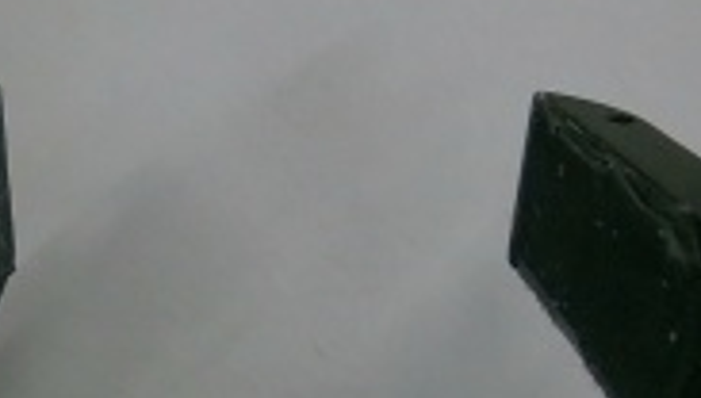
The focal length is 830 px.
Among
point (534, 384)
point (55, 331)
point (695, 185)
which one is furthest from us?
point (534, 384)

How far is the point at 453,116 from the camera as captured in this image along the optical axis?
6.06 inches

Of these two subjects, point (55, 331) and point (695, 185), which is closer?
point (695, 185)

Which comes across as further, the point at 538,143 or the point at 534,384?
the point at 534,384

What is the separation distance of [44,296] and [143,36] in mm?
48

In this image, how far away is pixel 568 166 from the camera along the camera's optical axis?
0.102 m

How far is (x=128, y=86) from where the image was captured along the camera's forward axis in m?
0.137

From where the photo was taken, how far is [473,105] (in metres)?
0.156

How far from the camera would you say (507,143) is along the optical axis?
0.155m

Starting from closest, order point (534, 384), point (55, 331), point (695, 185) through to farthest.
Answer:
1. point (695, 185)
2. point (55, 331)
3. point (534, 384)

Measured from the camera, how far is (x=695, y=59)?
173 mm

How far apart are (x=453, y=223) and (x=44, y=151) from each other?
0.070 m

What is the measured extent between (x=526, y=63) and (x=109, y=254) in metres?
0.085

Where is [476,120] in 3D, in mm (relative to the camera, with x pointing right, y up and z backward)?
(22, 14, -155)

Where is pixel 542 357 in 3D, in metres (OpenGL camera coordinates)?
(0.030, -0.026, -0.144)

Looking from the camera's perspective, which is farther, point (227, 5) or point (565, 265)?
point (227, 5)

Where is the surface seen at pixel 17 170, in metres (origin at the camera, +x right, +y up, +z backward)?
(-0.054, 0.005, -0.128)

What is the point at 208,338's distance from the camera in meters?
0.129

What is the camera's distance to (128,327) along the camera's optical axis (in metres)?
0.125

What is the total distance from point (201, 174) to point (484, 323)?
0.173ft

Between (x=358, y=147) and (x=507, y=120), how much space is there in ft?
0.096

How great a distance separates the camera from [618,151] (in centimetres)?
9.5

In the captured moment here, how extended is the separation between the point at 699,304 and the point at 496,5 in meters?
0.095
